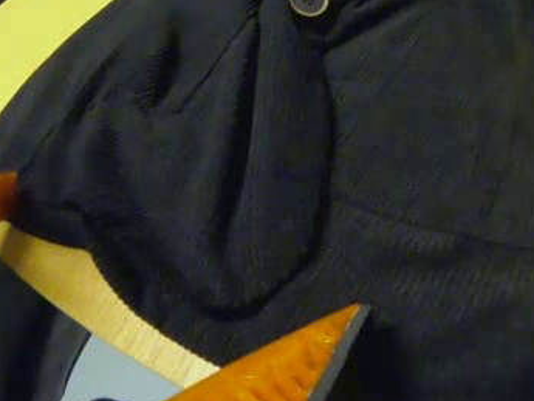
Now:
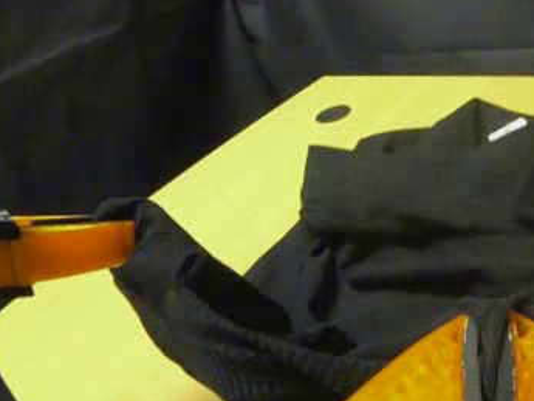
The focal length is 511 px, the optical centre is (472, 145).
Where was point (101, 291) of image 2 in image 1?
[41, 5]
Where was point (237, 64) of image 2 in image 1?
out of view
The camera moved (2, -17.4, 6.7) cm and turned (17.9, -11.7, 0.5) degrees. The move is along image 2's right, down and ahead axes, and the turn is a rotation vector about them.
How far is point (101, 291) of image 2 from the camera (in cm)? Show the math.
Same point in image 1: (41, 5)
Lens distortion: too large to triangulate
Depth by eye ≈ 35.1 cm
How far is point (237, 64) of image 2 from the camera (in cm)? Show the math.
Same point in image 1: out of view, so can't triangulate
Depth by eye ≈ 100.0 cm
